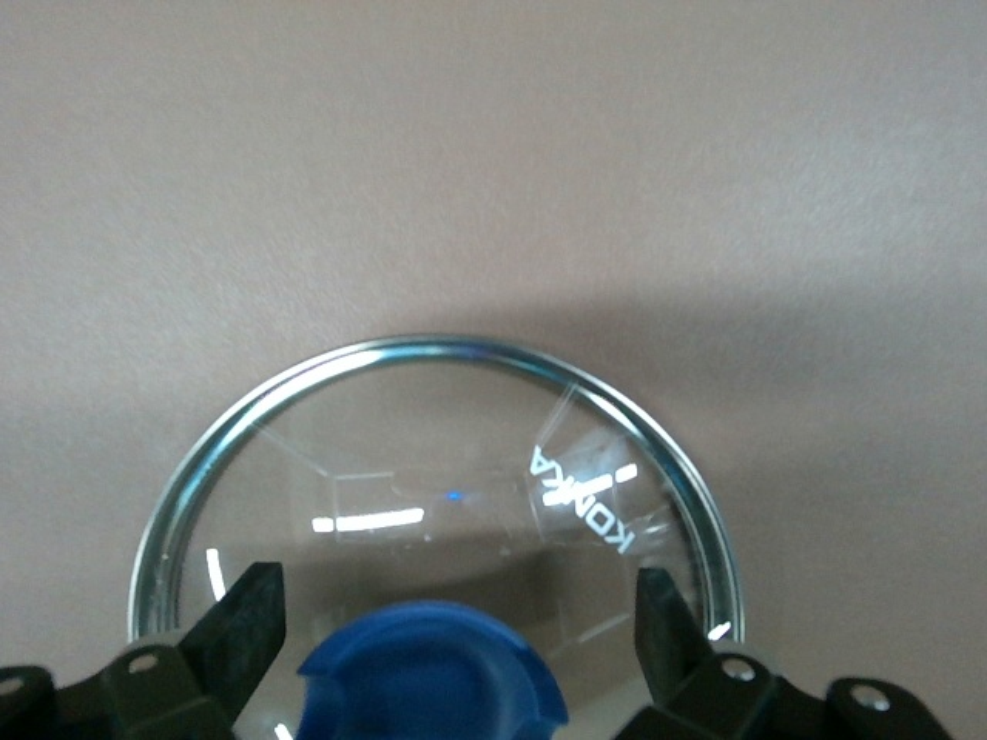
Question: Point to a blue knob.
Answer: (434, 679)

